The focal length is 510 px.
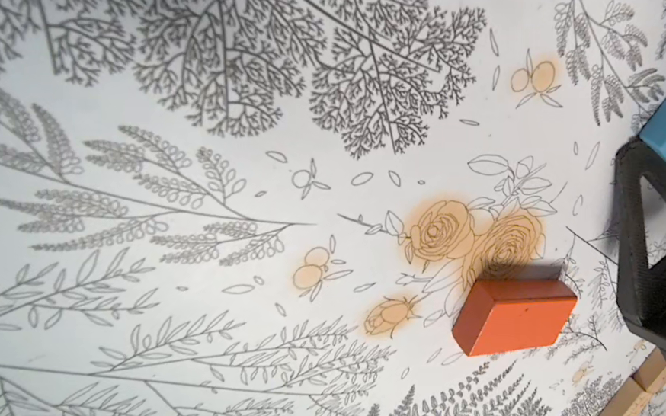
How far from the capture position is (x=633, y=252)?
8.59 inches

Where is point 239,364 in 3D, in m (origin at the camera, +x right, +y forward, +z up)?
(-0.030, 0.191, -0.050)

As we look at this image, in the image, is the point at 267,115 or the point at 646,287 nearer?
the point at 267,115

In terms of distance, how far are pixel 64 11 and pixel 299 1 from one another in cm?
4.9

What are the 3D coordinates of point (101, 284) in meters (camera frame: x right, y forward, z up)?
(-0.059, 0.157, -0.019)

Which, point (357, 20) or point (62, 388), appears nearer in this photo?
point (357, 20)

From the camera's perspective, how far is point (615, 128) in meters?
0.204

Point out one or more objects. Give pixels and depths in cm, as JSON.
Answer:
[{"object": "orange block", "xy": [513, 315], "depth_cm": 21.8}]

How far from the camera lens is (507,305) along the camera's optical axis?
213 millimetres

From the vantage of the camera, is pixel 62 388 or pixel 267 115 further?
pixel 62 388

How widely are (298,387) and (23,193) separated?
4.51 inches

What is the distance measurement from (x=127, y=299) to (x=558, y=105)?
0.513 feet

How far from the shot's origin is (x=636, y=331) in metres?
0.231

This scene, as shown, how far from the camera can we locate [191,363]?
0.183 meters

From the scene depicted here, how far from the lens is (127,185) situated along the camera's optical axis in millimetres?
144

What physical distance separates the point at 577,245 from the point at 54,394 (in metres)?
0.212

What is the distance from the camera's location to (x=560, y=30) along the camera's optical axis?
0.546ft

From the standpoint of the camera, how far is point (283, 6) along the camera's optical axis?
13.3 cm
